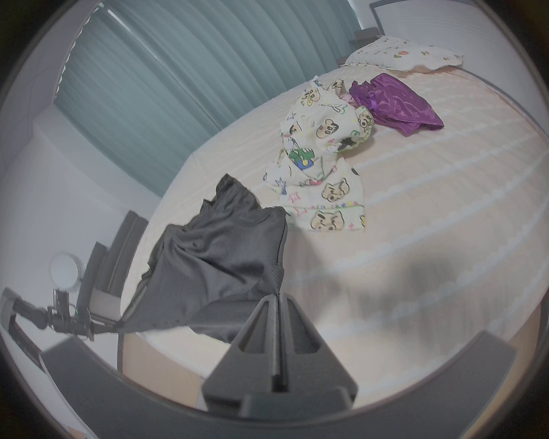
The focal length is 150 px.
Along the camera's viewing axis, the spot at (366, 179) is 21.8 centimetres out.
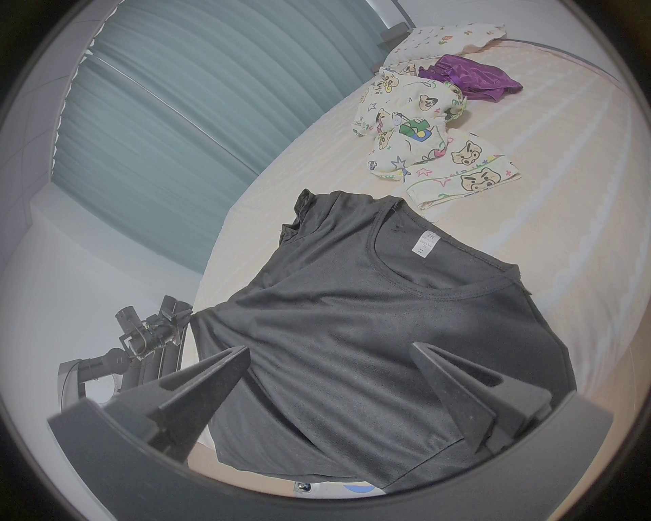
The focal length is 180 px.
Along the camera's viewing axis, the spot at (220, 373) is 6.3 centimetres out.
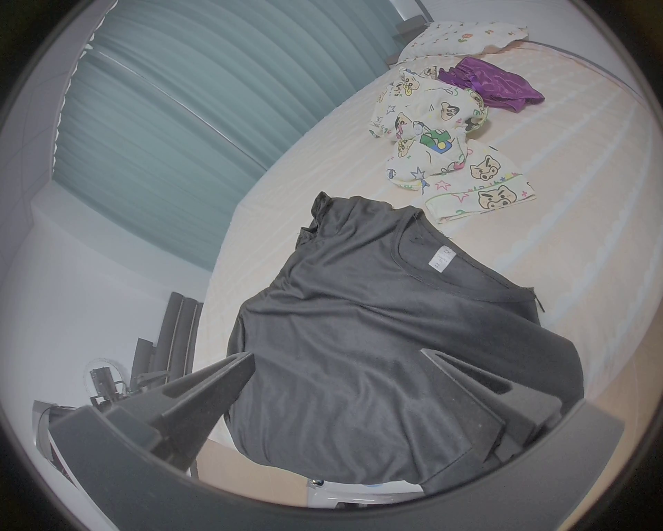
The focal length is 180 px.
Along the camera's viewing axis, the spot at (435, 275) is 19.3 centimetres out.
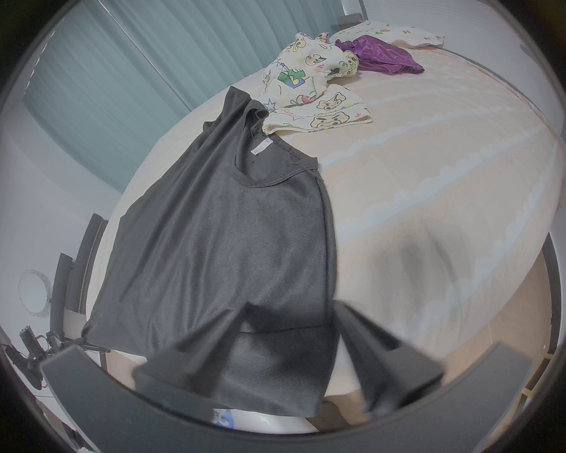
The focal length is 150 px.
Along the camera's viewing axis, the spot at (385, 207) is 10.3 centimetres out.
